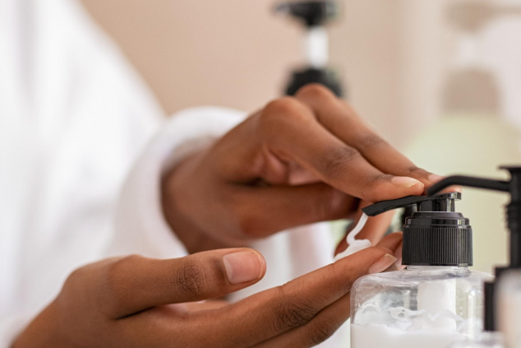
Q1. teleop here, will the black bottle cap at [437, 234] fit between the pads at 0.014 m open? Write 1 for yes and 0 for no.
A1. 0

